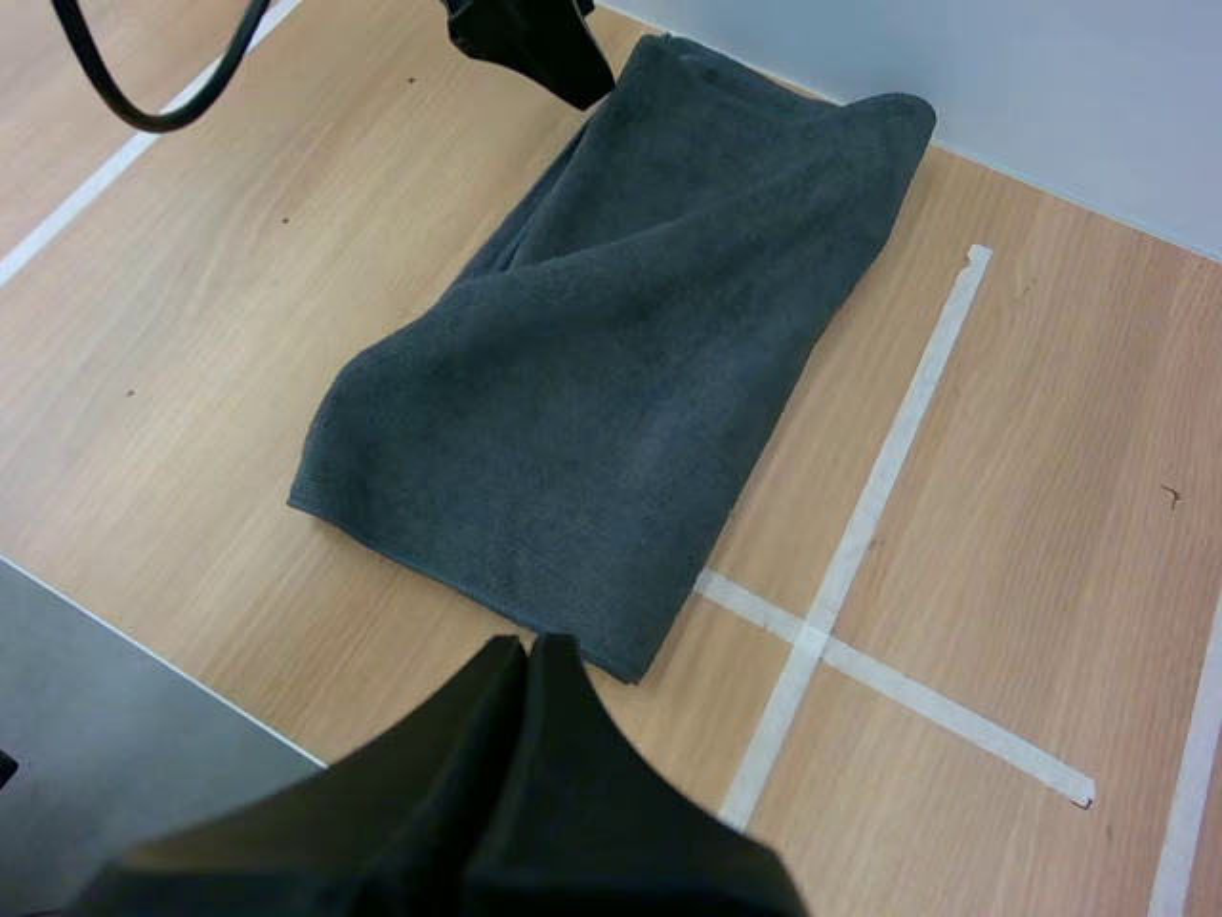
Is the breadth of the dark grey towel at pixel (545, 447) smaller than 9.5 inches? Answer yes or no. Yes.
